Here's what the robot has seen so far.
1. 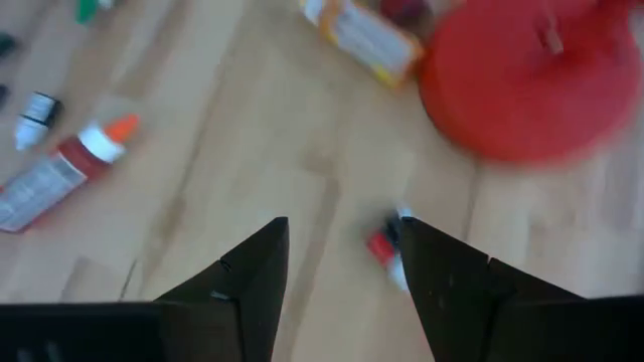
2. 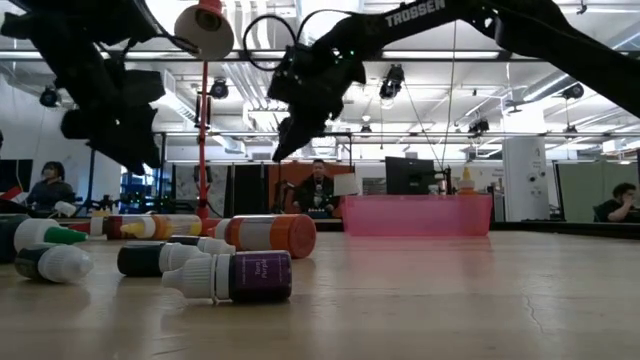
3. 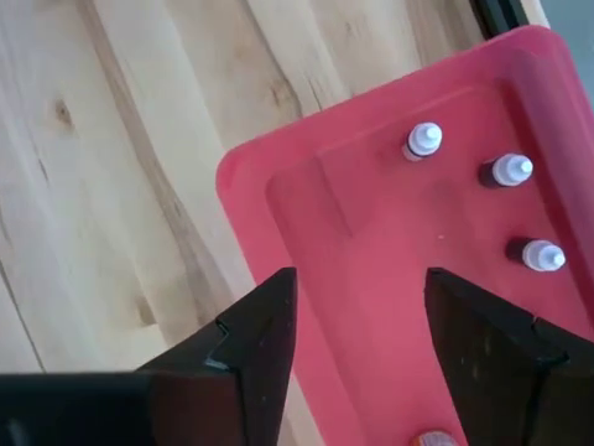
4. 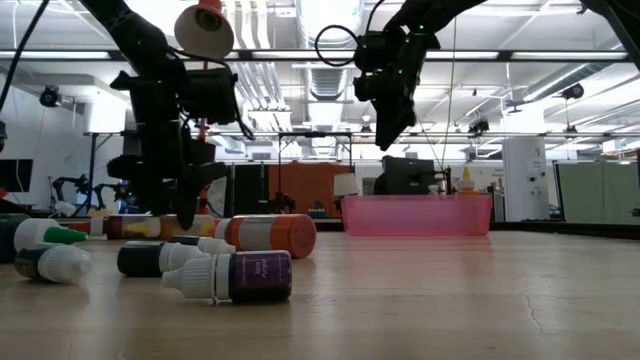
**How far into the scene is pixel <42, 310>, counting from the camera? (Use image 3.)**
28.9 cm

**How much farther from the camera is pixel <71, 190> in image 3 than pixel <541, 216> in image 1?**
5.6 cm

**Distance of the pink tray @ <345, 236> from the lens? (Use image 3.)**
26.5 cm

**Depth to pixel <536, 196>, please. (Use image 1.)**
23.2 cm

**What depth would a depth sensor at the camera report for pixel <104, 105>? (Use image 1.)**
27.4 cm

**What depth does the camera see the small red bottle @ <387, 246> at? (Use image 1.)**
21.5 cm

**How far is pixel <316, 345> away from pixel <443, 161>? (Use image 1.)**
15.8 cm

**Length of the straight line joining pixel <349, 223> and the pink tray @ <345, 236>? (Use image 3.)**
0.9 cm

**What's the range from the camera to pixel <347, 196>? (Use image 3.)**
26.4 cm

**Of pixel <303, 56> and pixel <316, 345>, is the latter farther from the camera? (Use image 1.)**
No

